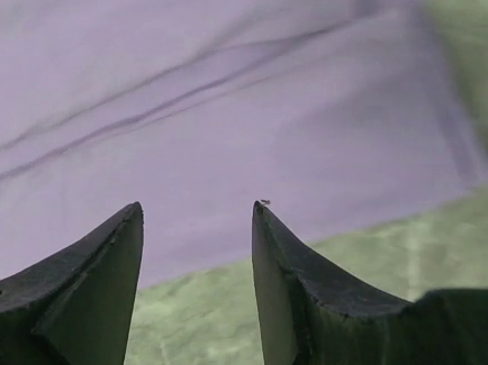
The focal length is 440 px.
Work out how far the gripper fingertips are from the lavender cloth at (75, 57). 14.2 cm
